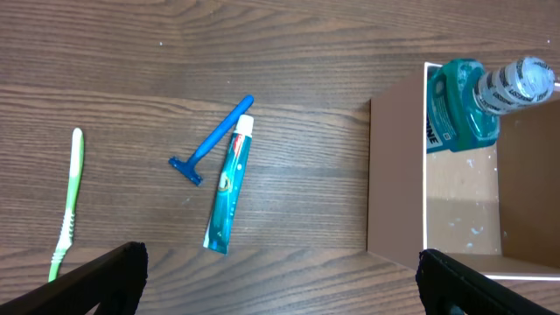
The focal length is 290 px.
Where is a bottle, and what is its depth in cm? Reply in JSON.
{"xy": [473, 95], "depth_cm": 21.3}
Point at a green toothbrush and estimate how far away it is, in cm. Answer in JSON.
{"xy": [76, 157], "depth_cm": 28.3}
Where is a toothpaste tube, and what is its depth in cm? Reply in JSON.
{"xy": [219, 230], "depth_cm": 28.5}
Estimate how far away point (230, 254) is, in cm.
30.0
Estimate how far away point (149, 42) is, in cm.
31.4
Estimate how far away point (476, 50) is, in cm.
39.1
